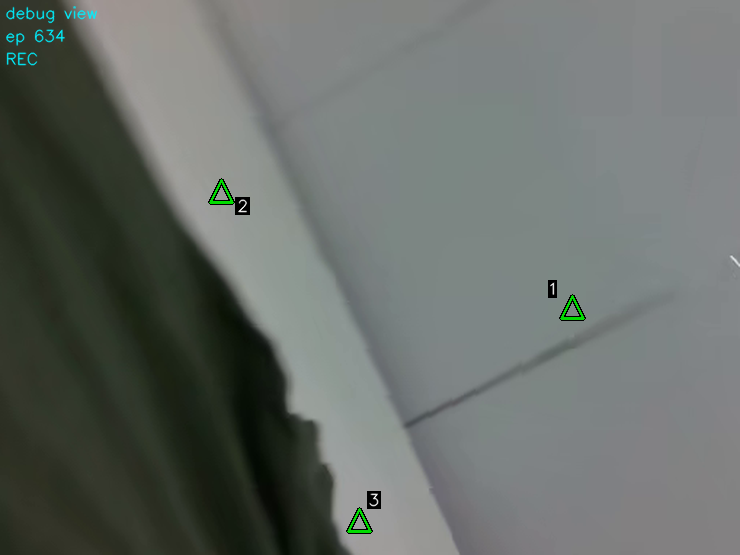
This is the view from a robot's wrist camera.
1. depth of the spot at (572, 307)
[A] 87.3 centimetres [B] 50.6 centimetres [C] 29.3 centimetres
[A]
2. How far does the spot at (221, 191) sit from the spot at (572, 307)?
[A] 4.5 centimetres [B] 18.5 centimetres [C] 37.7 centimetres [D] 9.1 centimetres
[C]
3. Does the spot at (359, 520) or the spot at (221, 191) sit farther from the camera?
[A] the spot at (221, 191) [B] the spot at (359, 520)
[A]
